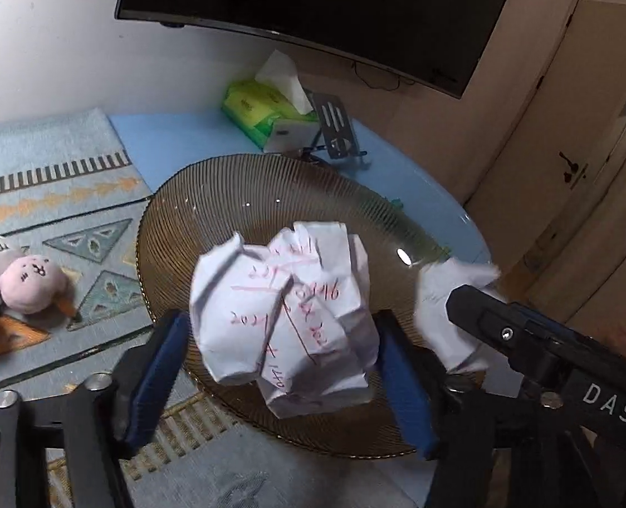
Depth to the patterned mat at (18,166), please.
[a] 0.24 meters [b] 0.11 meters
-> [a] 0.24 meters
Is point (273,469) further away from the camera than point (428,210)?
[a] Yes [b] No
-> [b] No
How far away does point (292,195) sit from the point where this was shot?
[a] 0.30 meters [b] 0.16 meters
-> [a] 0.30 meters
